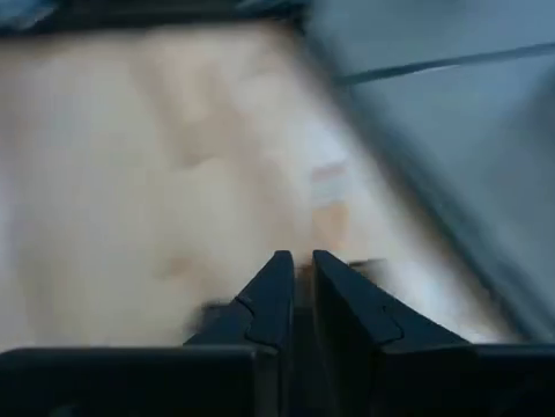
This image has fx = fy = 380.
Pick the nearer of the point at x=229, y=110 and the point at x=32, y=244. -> point at x=32, y=244
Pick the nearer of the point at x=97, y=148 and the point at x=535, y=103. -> point at x=97, y=148
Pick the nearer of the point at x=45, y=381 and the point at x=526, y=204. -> point at x=45, y=381
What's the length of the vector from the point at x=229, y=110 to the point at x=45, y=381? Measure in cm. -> 37.6
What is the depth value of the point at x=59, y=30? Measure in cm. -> 38.6
